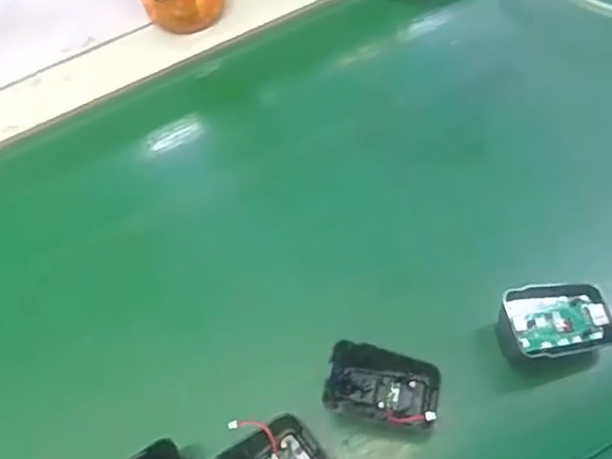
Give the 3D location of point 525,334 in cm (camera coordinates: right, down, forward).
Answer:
(13.2, 6.3, 38.8)

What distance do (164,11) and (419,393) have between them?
0.355 meters

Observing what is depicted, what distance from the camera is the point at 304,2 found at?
0.557 m

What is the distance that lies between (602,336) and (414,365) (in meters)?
0.116

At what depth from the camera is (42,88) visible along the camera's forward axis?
0.542 meters

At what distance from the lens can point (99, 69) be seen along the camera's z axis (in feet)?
1.797

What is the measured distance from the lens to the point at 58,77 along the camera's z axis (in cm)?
54.3

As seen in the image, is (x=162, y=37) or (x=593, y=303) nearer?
(x=593, y=303)

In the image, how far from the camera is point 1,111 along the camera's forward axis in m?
0.540

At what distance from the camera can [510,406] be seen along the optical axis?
1.510 ft

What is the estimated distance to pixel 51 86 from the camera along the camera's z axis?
0.542 m

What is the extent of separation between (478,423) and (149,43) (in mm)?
398

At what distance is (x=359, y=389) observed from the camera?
1.332ft

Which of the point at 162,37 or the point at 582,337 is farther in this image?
the point at 162,37

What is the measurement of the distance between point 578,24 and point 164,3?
0.331 meters

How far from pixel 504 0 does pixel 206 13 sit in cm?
24.4

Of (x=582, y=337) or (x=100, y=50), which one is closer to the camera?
(x=582, y=337)

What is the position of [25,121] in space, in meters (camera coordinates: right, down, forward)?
(-0.223, -0.086, 0.535)

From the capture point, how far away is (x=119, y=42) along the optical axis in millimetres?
552

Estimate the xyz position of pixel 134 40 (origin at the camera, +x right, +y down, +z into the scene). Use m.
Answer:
(-0.143, -0.158, 0.557)
